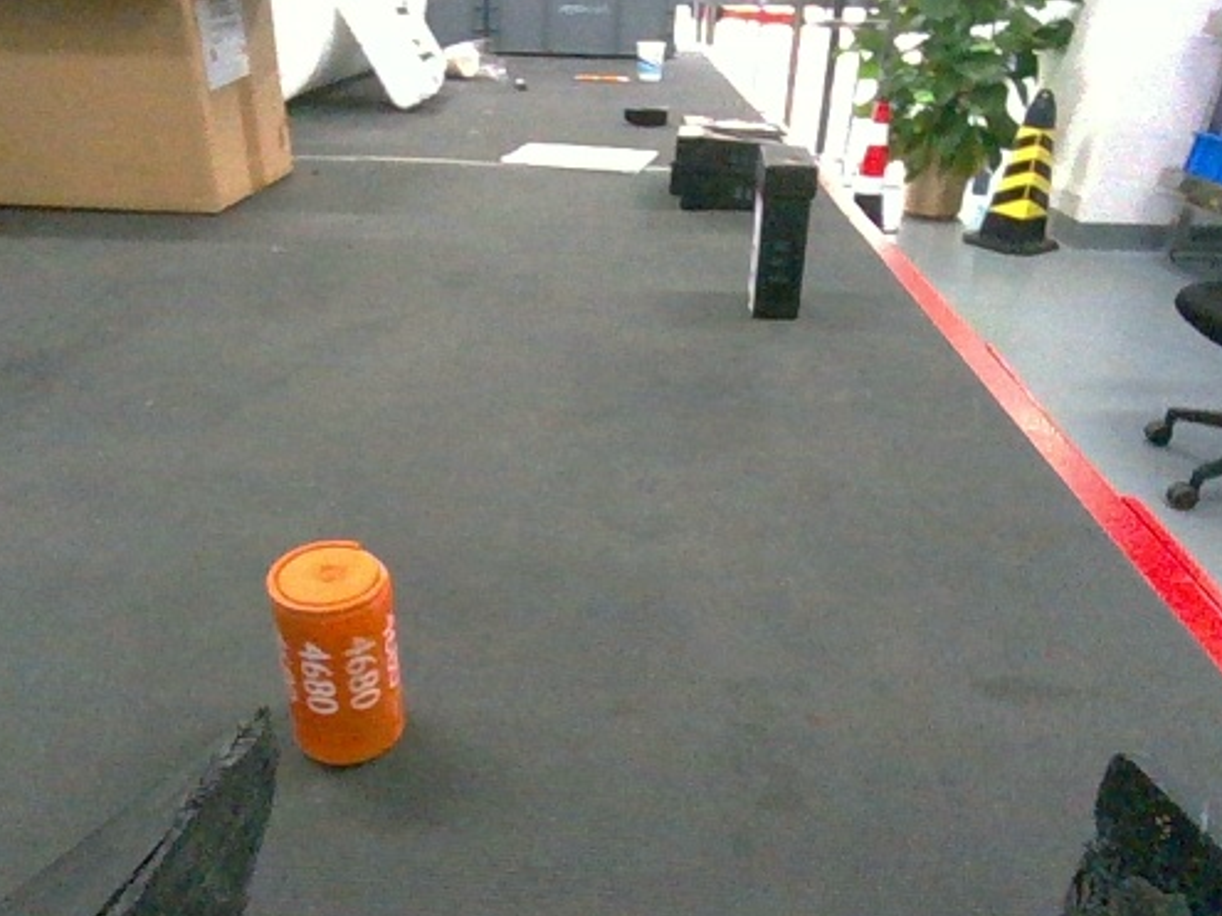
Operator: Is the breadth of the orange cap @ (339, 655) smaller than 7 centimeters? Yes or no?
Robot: yes
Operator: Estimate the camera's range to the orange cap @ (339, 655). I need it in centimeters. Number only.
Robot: 36.7
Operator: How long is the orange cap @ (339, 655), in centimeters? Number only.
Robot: 8.9
